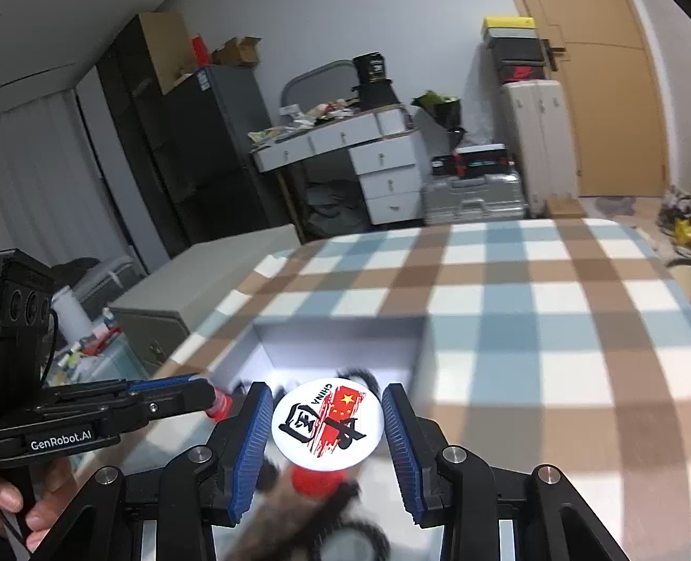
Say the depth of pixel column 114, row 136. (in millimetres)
2179 mm
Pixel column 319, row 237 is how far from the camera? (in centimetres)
209.5 cm
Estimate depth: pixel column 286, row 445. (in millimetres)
102 mm
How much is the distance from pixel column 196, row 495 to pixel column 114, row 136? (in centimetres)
323.7 cm
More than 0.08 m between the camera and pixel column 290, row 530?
yes
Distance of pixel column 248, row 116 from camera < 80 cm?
no
